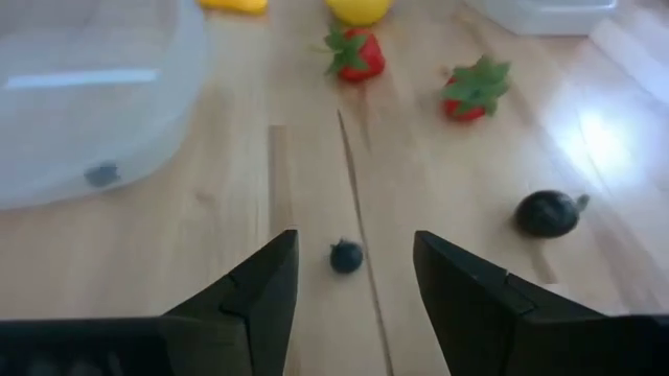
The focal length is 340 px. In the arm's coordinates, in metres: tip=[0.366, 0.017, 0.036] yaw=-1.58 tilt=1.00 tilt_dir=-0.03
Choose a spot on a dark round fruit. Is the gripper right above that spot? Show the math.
Dark round fruit: at (347, 251)
Going straight down, the gripper lands at: (353, 297)
Gap right in the picture: about -0.003 m
Gap up in the picture: about 0.017 m
Picture right, in the arm's axes = (cos(yaw), sin(yaw)) = (cos(-1.58), sin(-1.58)) = (-0.009, -1.000)
Picture up, in the arm's axes = (-sin(yaw), cos(yaw)) = (1.000, -0.009)
Move = gap right * picture right + gap up * picture up = -0.003 * (-0.009, -1.000) + 0.017 * (1.000, -0.009) = (0.017, 0.003) m
Target = tip + move = (0.366, 0.017) + (0.017, 0.003) = (0.383, 0.020) m
Distance to move = sqrt(0.017^2 + 0.003^2) = 0.017 m
Lined up (within 0.02 m)? 0.017 < 0.02, so yes
